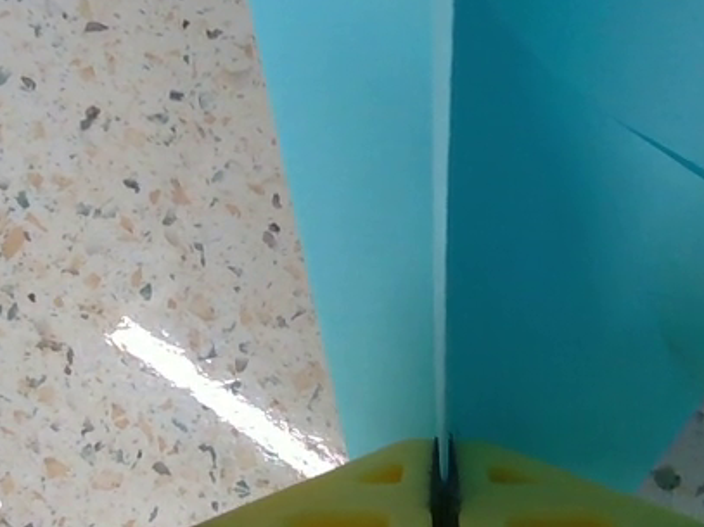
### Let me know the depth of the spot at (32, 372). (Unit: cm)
11.9 cm

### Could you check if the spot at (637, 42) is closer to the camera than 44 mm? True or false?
False

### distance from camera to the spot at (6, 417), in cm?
12.1 cm

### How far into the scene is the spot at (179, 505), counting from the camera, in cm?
11.5 cm

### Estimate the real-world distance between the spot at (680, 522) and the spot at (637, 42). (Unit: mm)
62 mm

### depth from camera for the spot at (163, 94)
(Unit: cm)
10.9 cm

